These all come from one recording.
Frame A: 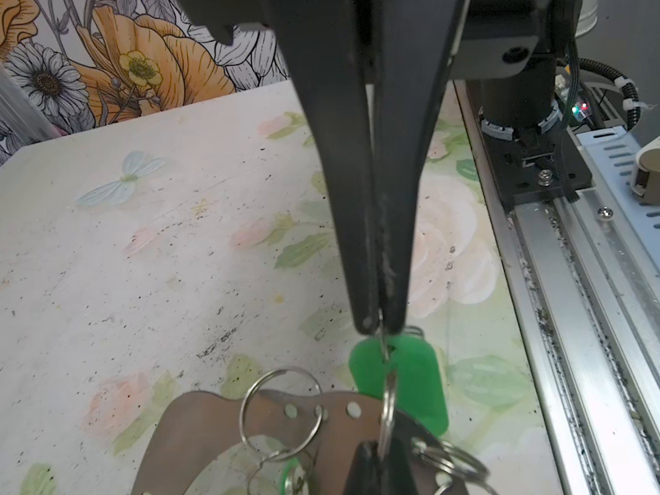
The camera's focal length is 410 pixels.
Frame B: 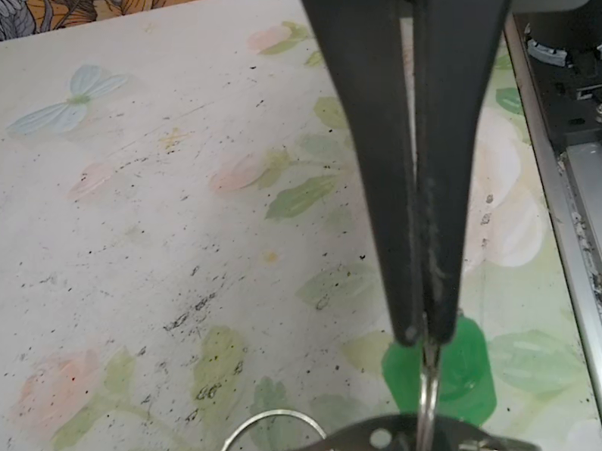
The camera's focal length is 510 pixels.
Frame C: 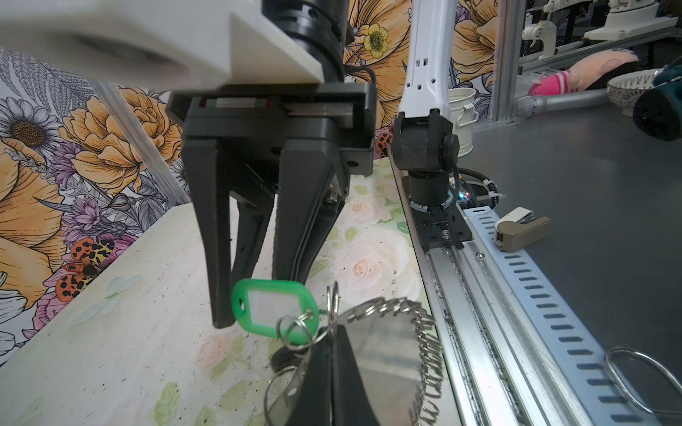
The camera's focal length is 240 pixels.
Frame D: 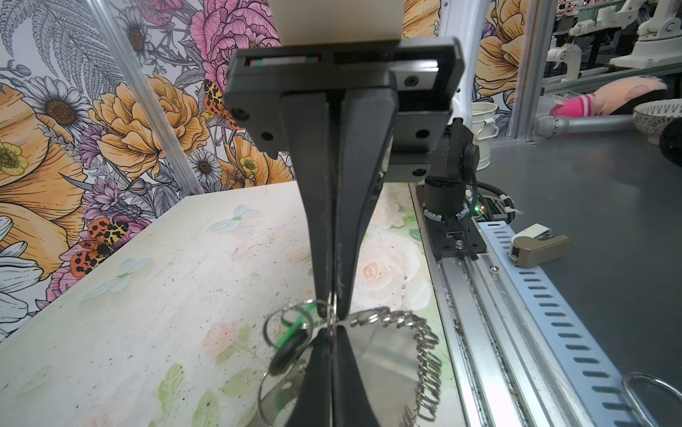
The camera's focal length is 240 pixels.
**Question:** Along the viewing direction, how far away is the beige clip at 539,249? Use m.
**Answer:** 0.296

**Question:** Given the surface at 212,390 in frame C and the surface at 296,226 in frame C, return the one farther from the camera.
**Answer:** surface at 212,390 in frame C

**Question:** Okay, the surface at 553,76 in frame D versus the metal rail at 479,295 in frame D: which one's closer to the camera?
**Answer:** metal rail at 479,295 in frame D

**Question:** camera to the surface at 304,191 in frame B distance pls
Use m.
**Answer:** 0.366

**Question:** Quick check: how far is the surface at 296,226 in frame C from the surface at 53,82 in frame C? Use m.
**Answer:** 0.879

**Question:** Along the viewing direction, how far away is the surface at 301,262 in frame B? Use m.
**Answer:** 0.325

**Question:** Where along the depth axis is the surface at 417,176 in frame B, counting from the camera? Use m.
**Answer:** 0.086

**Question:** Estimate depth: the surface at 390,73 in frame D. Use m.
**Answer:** 0.094

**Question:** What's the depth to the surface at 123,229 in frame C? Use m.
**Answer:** 0.686

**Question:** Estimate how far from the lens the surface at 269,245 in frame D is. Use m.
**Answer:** 0.478

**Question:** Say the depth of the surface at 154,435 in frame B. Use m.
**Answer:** 0.290

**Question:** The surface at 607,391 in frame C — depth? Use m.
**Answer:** 0.192

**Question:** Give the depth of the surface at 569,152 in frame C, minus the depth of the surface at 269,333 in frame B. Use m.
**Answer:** 0.140

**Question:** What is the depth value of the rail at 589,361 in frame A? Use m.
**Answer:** 0.222

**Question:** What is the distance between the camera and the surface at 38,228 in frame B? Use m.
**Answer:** 0.449

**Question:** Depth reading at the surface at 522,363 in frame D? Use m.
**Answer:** 0.228

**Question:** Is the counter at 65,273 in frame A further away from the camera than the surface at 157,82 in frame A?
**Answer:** no

